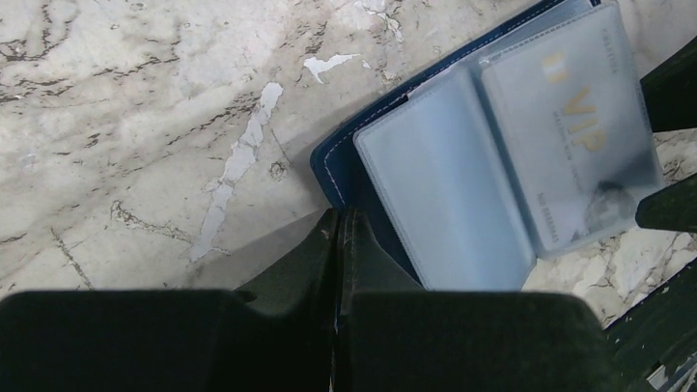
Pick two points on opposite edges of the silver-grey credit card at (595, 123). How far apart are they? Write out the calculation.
Actual span ≈ 5.6 cm
Edge pixels: (508, 152), (644, 107)
Span in pixels = √((644 - 508)² + (152 - 107)²) = 143 px
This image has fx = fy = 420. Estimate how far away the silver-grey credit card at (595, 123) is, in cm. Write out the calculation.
Depth = focal length · actual span / span in pixels = 420 · 5.6 / 143 = 16.4 cm
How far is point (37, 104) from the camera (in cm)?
11.3
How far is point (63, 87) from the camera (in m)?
0.116
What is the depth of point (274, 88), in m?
0.140
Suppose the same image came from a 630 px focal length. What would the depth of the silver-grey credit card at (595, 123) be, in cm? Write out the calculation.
Depth = focal length · actual span / span in pixels = 630 · 5.6 / 143 = 24.7 cm
